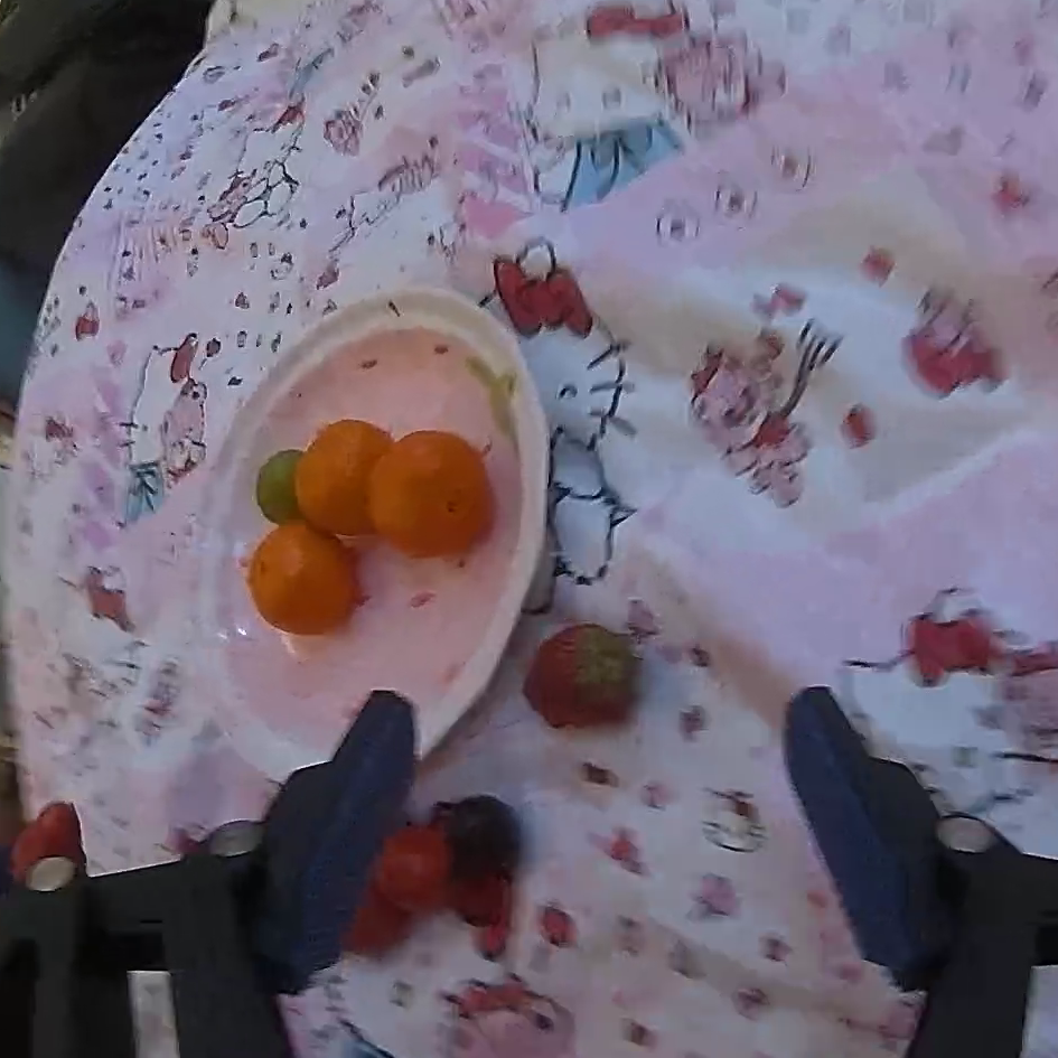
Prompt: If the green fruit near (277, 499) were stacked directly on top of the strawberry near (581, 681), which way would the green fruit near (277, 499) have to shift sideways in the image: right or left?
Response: right

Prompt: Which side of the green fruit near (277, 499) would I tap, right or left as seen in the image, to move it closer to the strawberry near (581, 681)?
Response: left

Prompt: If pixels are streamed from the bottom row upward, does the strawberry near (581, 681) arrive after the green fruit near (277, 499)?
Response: no

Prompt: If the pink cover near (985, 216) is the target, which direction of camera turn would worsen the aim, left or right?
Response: left

